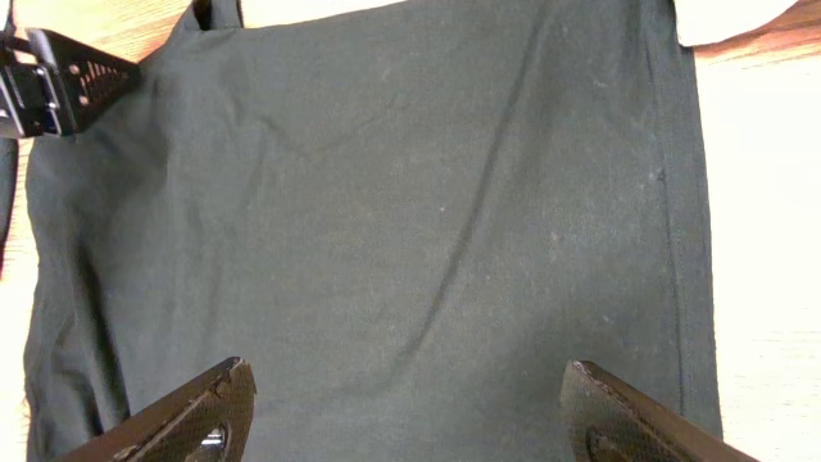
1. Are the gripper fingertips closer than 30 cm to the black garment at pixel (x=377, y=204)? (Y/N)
Y
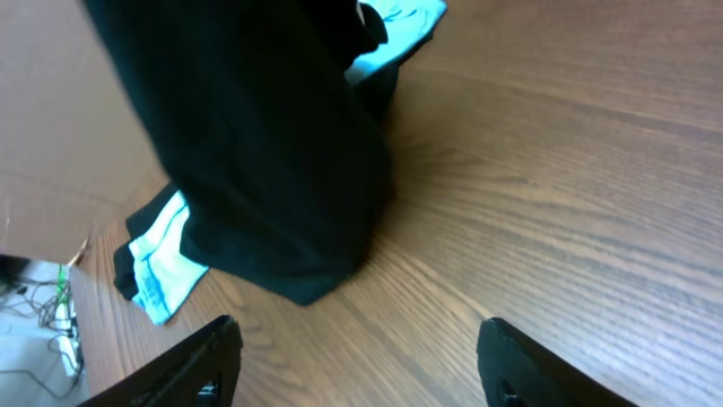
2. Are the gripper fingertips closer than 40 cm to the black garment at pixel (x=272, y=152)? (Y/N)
Y
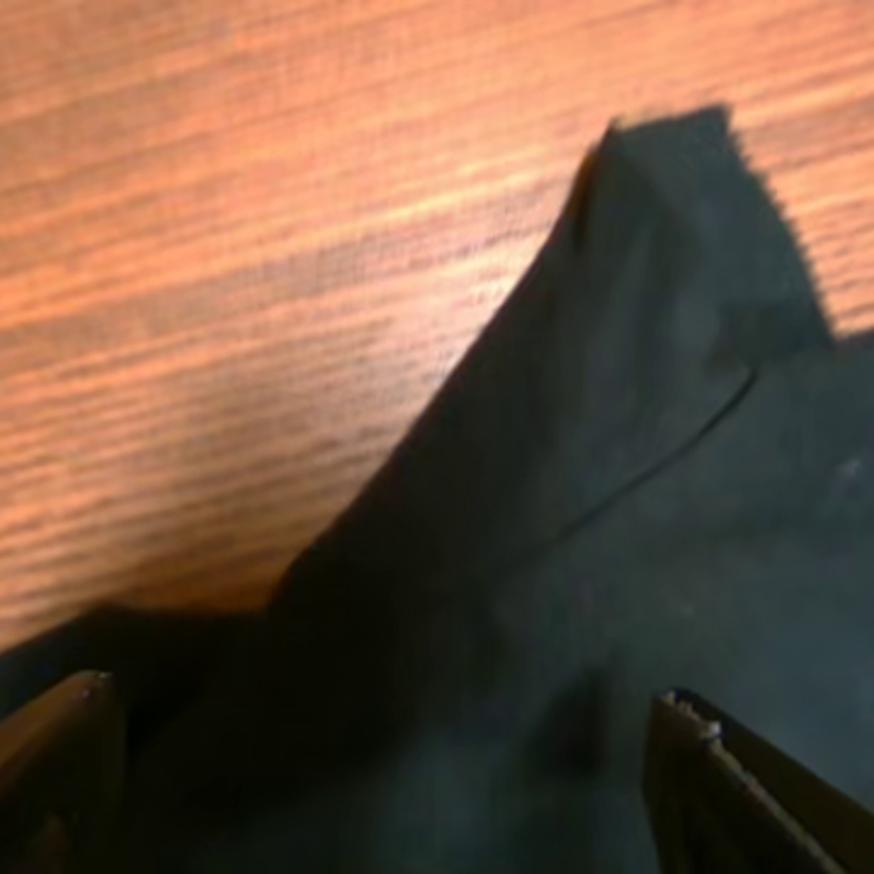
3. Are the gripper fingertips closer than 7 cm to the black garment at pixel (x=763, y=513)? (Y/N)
N
